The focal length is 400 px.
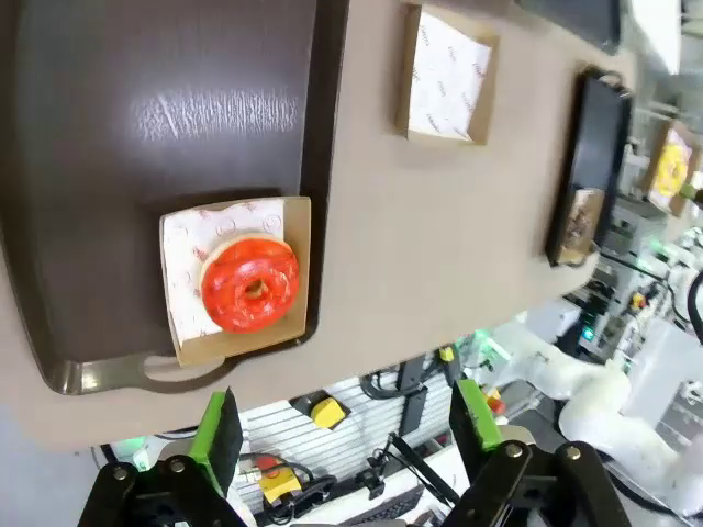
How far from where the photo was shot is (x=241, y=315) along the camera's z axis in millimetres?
345

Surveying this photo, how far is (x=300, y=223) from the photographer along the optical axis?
0.355 meters

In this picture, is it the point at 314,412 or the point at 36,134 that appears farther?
the point at 314,412

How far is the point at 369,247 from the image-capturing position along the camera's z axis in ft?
1.477

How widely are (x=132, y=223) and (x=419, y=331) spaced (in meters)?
0.412

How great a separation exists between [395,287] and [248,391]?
8.74 inches

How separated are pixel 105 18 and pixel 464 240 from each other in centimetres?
49.7

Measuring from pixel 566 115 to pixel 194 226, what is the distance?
0.603m

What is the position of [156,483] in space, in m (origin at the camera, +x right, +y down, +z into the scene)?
(-0.049, 0.054, 0.082)

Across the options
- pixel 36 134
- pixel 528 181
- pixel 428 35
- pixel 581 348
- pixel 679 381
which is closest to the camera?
pixel 36 134

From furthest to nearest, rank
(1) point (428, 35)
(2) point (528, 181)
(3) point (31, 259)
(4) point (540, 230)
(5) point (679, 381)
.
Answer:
1. (5) point (679, 381)
2. (4) point (540, 230)
3. (2) point (528, 181)
4. (1) point (428, 35)
5. (3) point (31, 259)

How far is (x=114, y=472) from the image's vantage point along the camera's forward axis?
80 mm

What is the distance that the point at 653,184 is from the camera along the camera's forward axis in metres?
0.486

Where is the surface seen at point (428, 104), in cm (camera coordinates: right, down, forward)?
(8.6, -18.2, 41.1)

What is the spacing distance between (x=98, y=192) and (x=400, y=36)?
0.321 m

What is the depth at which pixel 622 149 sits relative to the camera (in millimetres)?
719

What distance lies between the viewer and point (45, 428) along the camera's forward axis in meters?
0.308

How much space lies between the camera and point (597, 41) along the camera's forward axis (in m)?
0.445

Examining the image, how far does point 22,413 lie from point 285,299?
1.020ft

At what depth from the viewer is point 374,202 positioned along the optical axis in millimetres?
428

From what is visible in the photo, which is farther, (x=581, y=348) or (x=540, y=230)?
(x=581, y=348)

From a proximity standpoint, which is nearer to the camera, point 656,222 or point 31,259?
point 31,259

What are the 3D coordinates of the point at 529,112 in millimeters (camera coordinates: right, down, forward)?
(263, -230, 514)
